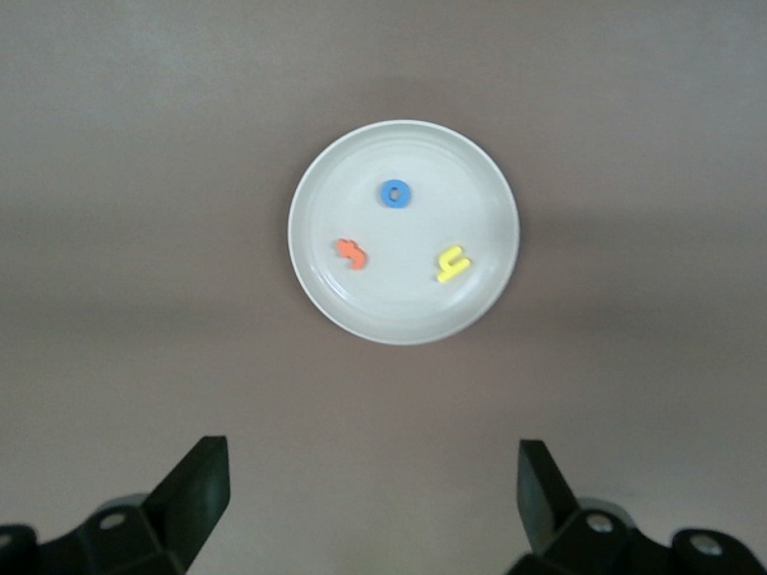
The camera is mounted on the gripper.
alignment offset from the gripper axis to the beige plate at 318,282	left by 7 cm, then up by 2 cm
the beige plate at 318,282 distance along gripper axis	29 cm
